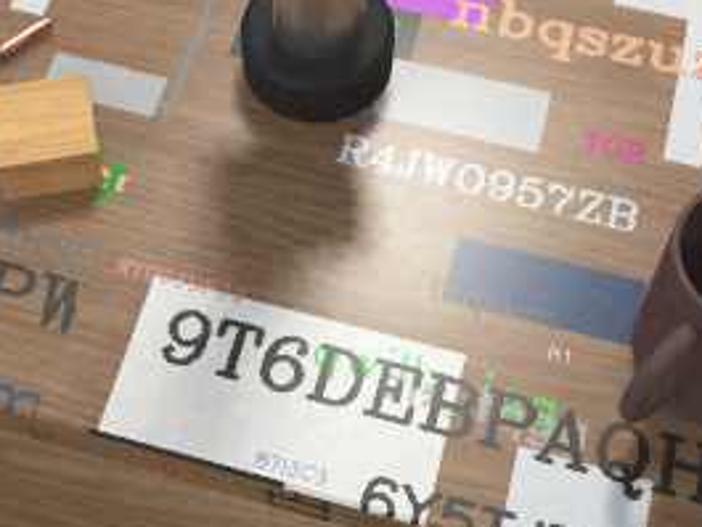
How much distance separates the camera from the block at 43,136? Measure in centimetres. Round it. Return JSON.

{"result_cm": 74}

What depth would a depth sensor at the camera report for pixel 343,9? Measure in centimetres. Round it. Return JSON.

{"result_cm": 73}

In the actual world, pixel 610,144 is how far from the block at 43,136? Measure in centimetres. Round it. Return JSON.

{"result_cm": 28}

Could you estimate how far pixel 610,144 is from the camera? Measure in centimetres. Round it. Return JSON.

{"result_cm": 79}

Measure the straight-line distance from pixel 348,43 to pixel 343,9. Measure in centimetres. Round it. Return JSON.

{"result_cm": 3}

